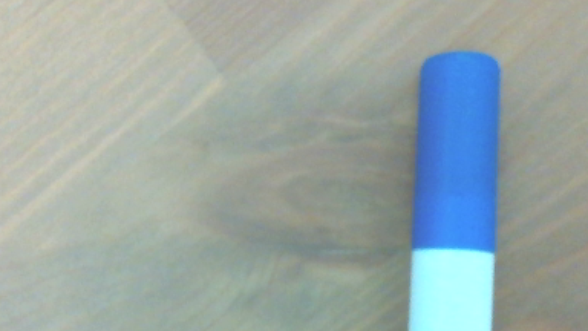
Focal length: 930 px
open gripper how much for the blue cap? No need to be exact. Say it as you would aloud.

fourteen millimetres

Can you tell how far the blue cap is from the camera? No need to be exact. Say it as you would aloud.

one hundred sixty-eight millimetres

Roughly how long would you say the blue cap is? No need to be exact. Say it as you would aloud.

thirty-seven millimetres

